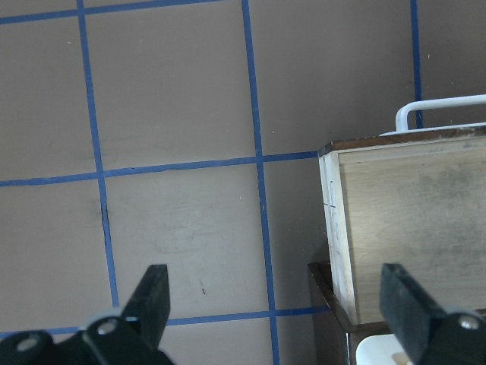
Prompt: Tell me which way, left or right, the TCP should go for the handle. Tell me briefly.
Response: Right, no doubt.

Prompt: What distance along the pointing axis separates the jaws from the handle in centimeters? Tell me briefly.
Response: 23.8 centimetres in the pointing direction.

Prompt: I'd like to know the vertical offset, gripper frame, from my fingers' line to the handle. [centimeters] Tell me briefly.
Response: Target offset 7.9 centimetres up.

